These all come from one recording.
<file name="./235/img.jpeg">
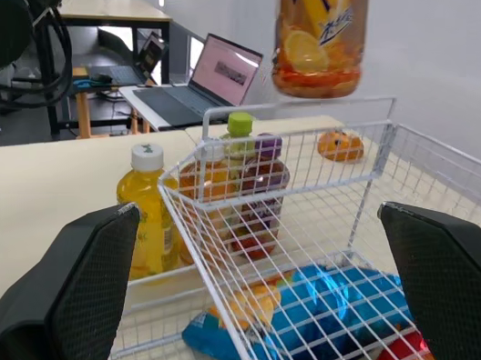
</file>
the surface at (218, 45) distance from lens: 123.4 cm
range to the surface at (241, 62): 115.0 cm
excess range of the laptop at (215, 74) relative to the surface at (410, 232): 113.3 cm
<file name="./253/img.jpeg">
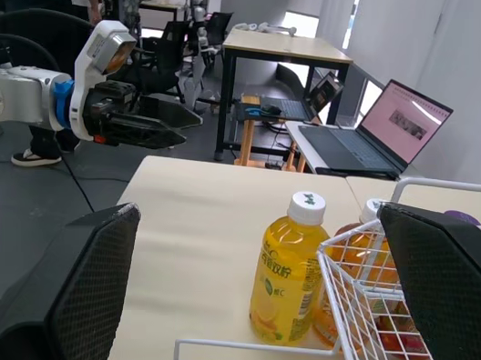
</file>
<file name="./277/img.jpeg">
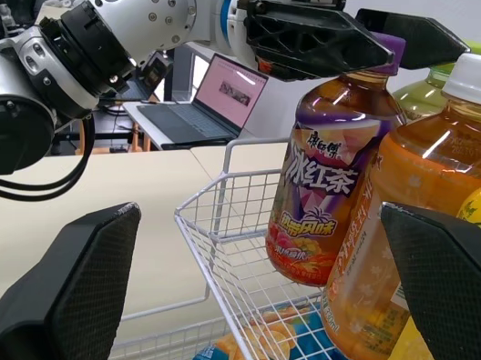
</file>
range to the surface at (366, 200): 17.0 cm
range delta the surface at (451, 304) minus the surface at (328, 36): -8.8 cm
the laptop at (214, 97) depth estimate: 121.5 cm
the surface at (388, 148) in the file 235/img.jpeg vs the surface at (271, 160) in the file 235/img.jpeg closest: the surface at (388, 148) in the file 235/img.jpeg
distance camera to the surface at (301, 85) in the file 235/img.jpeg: 22.9 cm
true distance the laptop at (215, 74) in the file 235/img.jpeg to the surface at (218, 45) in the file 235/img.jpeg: 10.7 cm
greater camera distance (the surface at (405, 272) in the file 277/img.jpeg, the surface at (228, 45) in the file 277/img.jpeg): the surface at (228, 45) in the file 277/img.jpeg
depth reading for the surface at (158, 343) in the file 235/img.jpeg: 32.9 cm
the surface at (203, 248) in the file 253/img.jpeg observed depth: 46.2 cm
